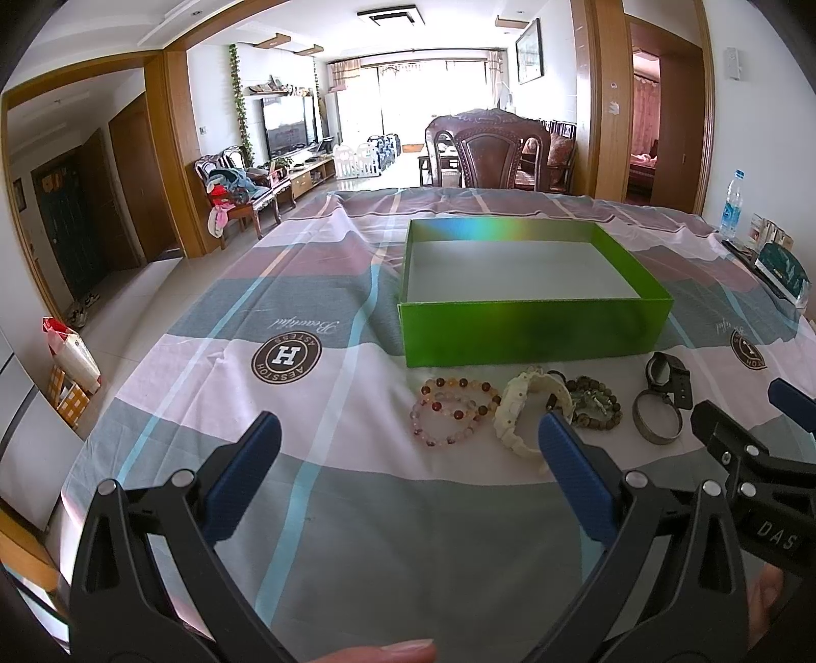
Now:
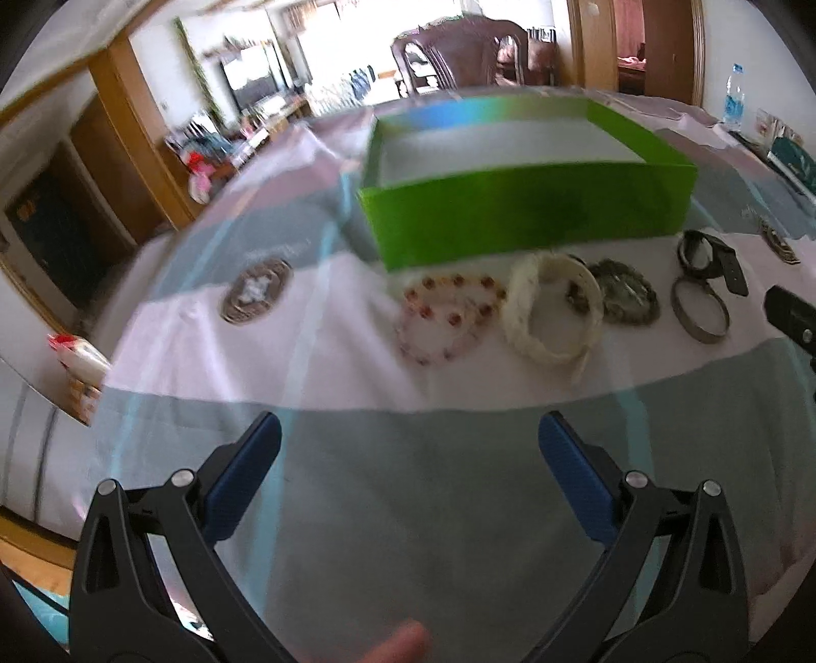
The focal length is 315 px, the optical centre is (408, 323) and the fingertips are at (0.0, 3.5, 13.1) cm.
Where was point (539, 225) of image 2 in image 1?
[533, 345]
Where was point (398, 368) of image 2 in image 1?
[410, 447]
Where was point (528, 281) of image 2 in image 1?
[518, 394]
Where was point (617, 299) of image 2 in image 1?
[587, 409]
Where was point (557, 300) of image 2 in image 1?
[539, 407]
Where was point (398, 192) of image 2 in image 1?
[427, 308]
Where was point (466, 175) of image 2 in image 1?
[482, 302]
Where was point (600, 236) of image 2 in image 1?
[582, 355]
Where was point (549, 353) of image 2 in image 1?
[527, 448]
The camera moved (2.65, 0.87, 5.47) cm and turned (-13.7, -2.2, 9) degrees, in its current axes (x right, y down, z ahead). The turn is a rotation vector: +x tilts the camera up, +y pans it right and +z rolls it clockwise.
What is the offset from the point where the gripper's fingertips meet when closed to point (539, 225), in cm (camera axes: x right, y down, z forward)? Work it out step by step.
In image 1: (533, 345)
Lens distortion: too large to triangulate
Estimated depth ≈ 20.5 cm
Right of the camera ≈ 9.4 cm
Down from the camera ≈ -7.1 cm
Offset = (right, down, depth) - fingertips = (9.4, -7.1, 20.5) - (0.0, 3.5, 13.1) = (9.4, -10.6, 7.4) cm
Would closing now pinch that exact spot? no
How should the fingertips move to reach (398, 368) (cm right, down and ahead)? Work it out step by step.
In image 1: (410, 447)
Lens distortion: small
Without the rotation = (410, 447) rotated by (13.7, 2.2, -9) degrees = (434, 364)
Disparity in x = 434 - 398 = 36 px
Pixels from centre = 434 - 408 = 26 px
Depth = (focal length * move right - pixels from centre * move ahead) / disparity = (315 * 2.65 - 26 * 5.47) / 36 = (834.75 - 142.22) / 36 = 692.53 / 36 = 19.2 cm
Right of the camera = (x - centre x) * depth / focal length = (398 - 408) * 19.2 / 315 = -0.6 cm
Down from the camera = (y - centre y) * depth / focal length = (368 - 323) * 19.2 / 315 = 2.7 cm
Offset = (right, down, depth) - fingertips = (-0.6, 2.7, 19.2) - (0.0, 3.5, 13.1) = (-0.6, -0.8, 6.1) cm
Would closing now pinch that exact spot? no
